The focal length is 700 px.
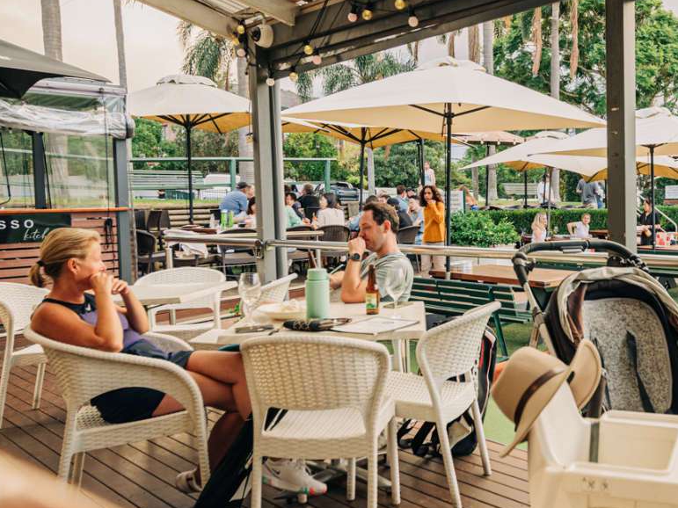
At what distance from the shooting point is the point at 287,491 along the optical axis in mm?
3506

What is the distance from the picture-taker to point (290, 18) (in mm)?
7092

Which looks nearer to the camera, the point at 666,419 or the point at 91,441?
the point at 666,419

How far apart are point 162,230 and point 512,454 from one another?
9.93m

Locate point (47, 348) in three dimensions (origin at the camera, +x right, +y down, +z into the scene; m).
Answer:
(-1.09, 0.37, 3.11)

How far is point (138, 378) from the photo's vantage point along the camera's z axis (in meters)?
3.11

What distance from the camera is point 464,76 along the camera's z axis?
566 centimetres

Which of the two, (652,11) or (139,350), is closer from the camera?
(139,350)

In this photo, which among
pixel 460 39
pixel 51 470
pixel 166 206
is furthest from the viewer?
pixel 460 39

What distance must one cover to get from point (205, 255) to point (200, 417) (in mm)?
8221

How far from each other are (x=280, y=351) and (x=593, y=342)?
3.95 feet

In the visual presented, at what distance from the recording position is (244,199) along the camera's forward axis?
45.1 ft

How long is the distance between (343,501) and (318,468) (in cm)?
41

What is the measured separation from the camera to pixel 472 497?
10.9 ft

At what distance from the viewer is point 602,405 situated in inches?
81.5

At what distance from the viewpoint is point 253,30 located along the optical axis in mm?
7530

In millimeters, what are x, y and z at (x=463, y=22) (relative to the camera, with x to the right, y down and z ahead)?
(1031, -1869, 5605)

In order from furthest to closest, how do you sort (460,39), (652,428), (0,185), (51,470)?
1. (460,39)
2. (0,185)
3. (51,470)
4. (652,428)

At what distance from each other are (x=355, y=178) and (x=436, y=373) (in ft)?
91.9

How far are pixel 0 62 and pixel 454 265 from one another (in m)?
5.58

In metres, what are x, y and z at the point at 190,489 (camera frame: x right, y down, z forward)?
(-0.66, 1.12, 3.60)

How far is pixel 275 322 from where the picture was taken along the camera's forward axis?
12.2 feet

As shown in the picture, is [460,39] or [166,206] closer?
[166,206]
